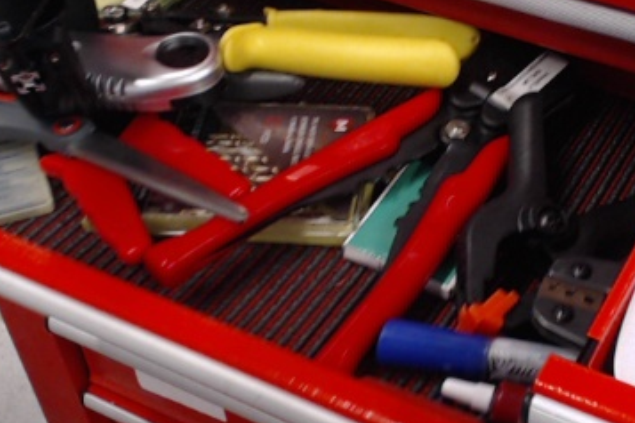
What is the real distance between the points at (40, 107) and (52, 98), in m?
0.008
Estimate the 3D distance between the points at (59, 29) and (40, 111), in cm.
4.5
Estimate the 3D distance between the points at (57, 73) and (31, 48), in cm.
1.5
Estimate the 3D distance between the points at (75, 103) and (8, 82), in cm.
3.2
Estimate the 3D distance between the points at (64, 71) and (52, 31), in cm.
1.7
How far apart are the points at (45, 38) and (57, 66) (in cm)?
1.3
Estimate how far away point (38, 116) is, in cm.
45.2
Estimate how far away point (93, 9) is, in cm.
48.7
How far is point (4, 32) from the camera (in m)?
0.400
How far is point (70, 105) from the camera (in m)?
0.455
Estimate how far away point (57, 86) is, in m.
0.446
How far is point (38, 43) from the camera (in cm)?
41.6
